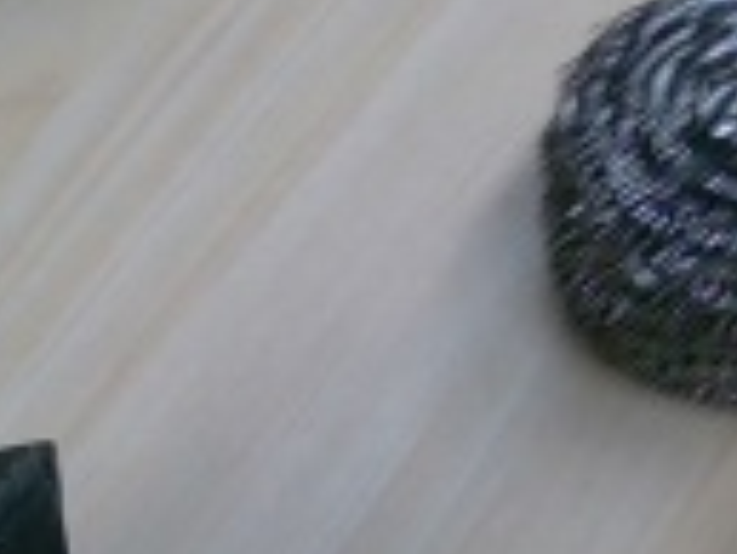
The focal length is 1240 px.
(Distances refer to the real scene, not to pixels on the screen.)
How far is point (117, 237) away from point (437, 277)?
5.4cm

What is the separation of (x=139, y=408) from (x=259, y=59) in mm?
70

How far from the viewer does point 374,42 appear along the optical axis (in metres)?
0.228

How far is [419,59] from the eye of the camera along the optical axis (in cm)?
22.5

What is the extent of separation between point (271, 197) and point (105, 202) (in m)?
0.028

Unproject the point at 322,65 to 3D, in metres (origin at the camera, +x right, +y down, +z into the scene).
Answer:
(-0.008, -0.037, 0.227)

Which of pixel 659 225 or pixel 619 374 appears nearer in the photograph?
pixel 659 225

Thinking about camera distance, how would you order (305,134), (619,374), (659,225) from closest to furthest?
(659,225)
(619,374)
(305,134)

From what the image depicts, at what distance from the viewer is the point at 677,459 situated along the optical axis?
0.582ft

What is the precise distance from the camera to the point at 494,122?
0.215 m

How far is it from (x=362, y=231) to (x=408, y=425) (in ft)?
0.119

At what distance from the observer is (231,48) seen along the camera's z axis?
0.232 m

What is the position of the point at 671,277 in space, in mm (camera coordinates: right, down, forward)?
(39, 0, 157)

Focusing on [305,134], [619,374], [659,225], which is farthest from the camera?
[305,134]

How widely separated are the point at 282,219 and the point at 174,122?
1.17 inches

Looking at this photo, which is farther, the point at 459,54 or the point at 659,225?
the point at 459,54

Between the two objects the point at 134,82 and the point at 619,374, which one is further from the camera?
the point at 134,82

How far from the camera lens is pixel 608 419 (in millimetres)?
182

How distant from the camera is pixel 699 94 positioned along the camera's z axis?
0.163 m

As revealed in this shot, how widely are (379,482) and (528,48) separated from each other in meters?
0.086

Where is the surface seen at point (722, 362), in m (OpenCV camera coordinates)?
(0.048, 0.012, 0.166)

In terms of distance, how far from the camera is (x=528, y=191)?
20.7 centimetres

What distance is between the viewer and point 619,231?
0.161 metres
